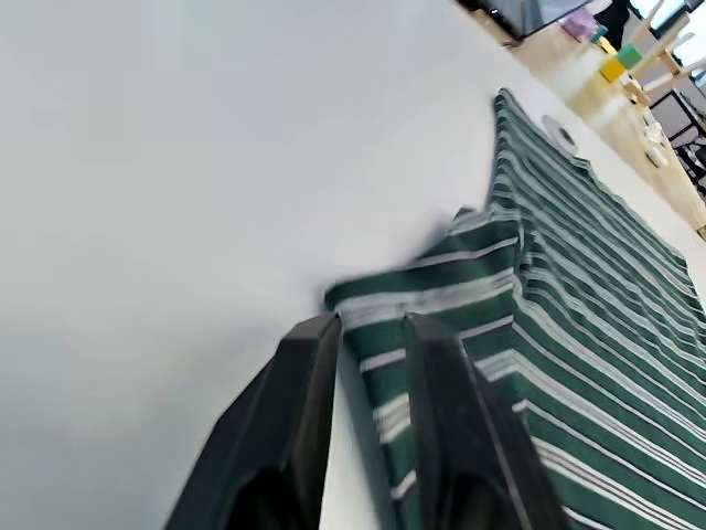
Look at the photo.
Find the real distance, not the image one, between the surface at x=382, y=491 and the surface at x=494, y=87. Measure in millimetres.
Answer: 386
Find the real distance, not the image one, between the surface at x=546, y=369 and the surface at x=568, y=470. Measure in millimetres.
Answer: 50
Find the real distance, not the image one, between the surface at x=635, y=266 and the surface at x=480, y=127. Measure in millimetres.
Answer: 213
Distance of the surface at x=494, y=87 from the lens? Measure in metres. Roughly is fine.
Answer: 0.35
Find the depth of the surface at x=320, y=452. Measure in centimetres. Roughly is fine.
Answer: 7
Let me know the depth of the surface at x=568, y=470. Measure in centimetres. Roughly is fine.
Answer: 17
